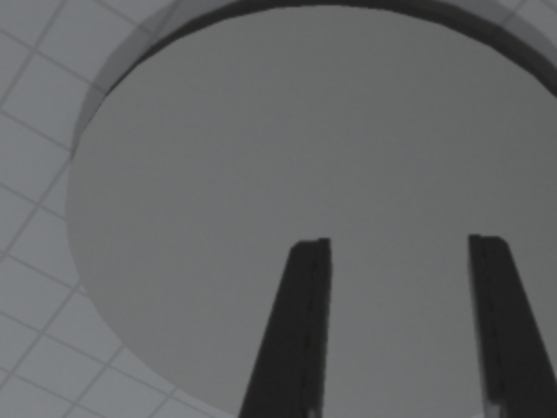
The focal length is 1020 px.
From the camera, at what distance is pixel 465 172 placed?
17.6 cm

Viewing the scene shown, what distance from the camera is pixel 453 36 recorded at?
16.1 centimetres

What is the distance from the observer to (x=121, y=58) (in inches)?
6.95

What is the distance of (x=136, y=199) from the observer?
189mm

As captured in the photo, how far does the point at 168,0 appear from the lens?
16.9 cm

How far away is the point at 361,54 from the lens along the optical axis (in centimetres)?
16.5

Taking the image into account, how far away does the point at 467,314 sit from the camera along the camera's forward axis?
196mm
